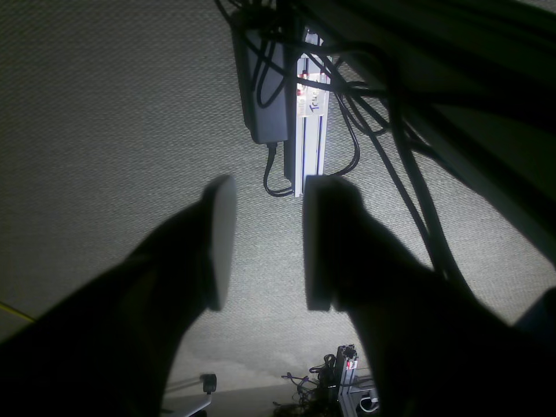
How far does the point at (x=183, y=391) lie from the point of view of this shot in m? Roughly is fine. Answer in a sentence.
From the lens, the point at (x=183, y=391) is about 1.33 m away.
Which one is deeper in the image, the point at (x=54, y=37) or the point at (x=48, y=273)? Answer in a sentence.
Measured from the camera, the farther of the point at (x=48, y=273) and the point at (x=54, y=37) is the point at (x=48, y=273).
whats closer to the camera the point at (x=135, y=36) or the point at (x=335, y=112)
Answer in a sentence.
Weighing the point at (x=135, y=36) against the point at (x=335, y=112) for camera distance, the nearer is the point at (x=135, y=36).
So how far is the point at (x=54, y=37) from the point at (x=48, y=273) in m? Roughly is fine. Answer in a sentence.
As the crow flies, the point at (x=54, y=37) to the point at (x=48, y=273) is 0.59 m.
Compute the depth of the point at (x=183, y=145) in camera coordinates. (in m) Roughly is fine. Answer in a sentence.
From where the picture was taken, the point at (x=183, y=145) is about 0.63 m away.
